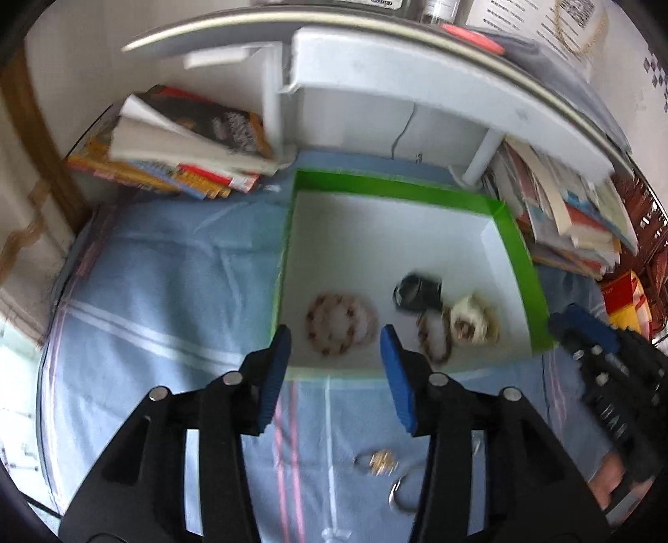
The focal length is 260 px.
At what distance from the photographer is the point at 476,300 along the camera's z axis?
0.811ft

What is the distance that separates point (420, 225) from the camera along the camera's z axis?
12.79 inches

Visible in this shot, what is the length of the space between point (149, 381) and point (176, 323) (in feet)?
0.240

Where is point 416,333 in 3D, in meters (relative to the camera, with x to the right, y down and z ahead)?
(0.087, 0.071, 0.255)

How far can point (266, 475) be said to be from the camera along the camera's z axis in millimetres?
169

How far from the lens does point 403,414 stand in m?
0.072

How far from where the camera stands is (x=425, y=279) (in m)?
0.206

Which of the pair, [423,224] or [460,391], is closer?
[460,391]

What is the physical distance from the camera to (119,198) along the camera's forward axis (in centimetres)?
30.1

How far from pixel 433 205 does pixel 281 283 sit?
0.711 feet

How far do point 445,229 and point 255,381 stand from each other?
323 millimetres

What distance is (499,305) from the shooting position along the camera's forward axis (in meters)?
0.284

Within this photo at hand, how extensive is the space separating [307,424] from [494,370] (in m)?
0.218

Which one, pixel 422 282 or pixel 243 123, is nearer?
pixel 422 282

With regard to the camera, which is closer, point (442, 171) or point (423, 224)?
point (423, 224)

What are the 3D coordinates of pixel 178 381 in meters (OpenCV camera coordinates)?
(-0.151, 0.112, 0.197)

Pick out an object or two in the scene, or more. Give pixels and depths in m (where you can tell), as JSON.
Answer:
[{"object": "silver ring", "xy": [400, 491]}, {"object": "white shelf stand", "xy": [399, 72], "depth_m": 0.086}, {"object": "brown chain", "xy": [434, 342]}, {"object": "green-rimmed white box", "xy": [518, 247], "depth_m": 0.261}, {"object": "black watch", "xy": [417, 290], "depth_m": 0.210}, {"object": "beaded bracelet", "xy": [338, 329]}]

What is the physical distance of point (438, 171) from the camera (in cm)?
43.5
